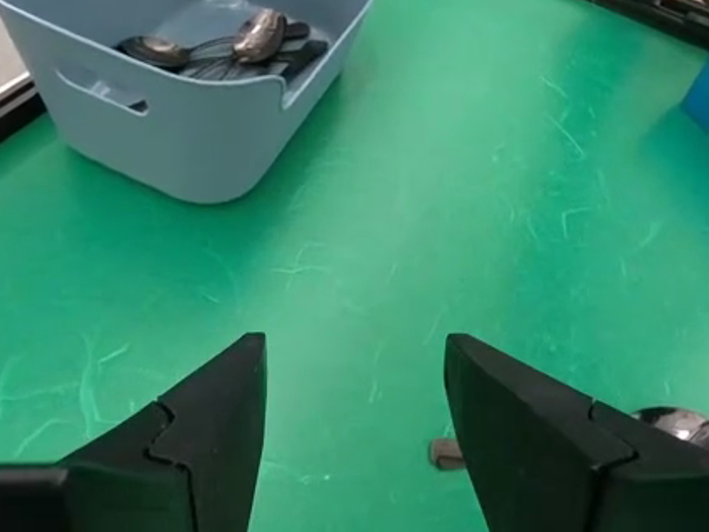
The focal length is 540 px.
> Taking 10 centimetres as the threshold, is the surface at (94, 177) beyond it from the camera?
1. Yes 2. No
1
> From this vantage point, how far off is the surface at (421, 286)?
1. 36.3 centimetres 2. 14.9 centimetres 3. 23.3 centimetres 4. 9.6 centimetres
1
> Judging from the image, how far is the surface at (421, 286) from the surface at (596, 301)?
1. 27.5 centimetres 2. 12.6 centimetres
2
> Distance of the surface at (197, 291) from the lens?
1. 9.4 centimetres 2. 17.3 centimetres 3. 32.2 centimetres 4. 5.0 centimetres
3
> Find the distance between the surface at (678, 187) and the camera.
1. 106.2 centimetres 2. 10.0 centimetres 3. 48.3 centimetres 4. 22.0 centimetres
3
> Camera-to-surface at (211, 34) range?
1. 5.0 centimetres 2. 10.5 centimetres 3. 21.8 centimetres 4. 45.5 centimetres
4
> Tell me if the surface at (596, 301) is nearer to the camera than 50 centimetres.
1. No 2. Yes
2
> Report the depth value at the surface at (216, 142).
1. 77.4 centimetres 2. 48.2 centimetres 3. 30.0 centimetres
3
